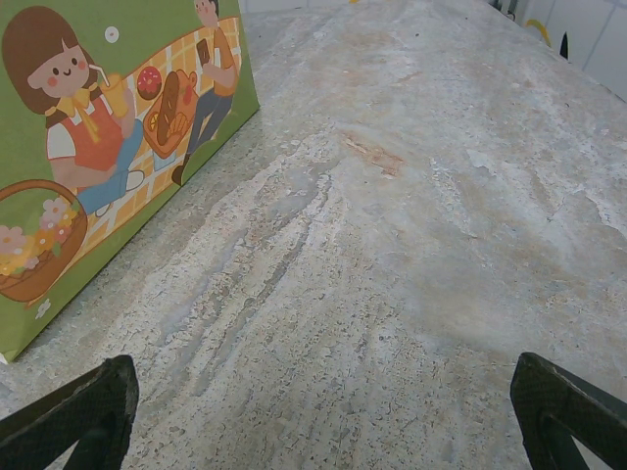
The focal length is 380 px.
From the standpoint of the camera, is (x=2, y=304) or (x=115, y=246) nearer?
(x=2, y=304)

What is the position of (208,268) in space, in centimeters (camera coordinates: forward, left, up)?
(17.5, 5.0, -1.5)

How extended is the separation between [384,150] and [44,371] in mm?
198

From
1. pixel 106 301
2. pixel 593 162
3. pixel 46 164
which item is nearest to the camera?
pixel 46 164

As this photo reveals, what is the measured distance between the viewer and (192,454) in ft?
0.401

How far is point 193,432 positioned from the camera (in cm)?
12.7

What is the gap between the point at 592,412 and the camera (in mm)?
67

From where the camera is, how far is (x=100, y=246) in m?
0.167

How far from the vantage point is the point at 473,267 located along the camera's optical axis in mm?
168

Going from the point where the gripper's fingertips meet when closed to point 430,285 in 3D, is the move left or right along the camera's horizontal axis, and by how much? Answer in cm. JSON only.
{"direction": "right", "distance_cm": 4.6}

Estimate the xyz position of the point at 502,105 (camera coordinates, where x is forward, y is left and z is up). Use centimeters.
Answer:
(26.2, -12.7, 9.0)

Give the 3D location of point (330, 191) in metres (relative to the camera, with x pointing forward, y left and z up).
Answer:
(0.208, -0.007, 0.024)

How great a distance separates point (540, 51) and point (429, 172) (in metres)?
0.204

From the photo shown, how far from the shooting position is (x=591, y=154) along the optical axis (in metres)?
0.219

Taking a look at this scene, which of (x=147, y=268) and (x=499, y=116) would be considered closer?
(x=147, y=268)

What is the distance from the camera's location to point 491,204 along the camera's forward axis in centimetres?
19.5

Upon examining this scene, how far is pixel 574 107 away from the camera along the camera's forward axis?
257 mm

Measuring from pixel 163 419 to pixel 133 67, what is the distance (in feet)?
0.442

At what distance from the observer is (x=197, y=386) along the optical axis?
13.8 centimetres

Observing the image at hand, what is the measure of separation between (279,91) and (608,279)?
0.240 metres

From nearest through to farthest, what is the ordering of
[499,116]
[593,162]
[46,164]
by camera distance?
[46,164], [593,162], [499,116]

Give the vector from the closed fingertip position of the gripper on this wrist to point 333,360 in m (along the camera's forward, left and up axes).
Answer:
(0.047, -0.004, -0.012)

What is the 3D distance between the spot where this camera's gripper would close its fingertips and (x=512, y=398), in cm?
4.7

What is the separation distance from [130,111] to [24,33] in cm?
4.7

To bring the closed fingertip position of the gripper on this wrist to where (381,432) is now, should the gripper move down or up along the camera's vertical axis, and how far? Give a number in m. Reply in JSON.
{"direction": "down", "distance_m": 0.029}

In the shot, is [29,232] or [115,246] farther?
[115,246]

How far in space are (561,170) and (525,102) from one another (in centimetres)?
7.8
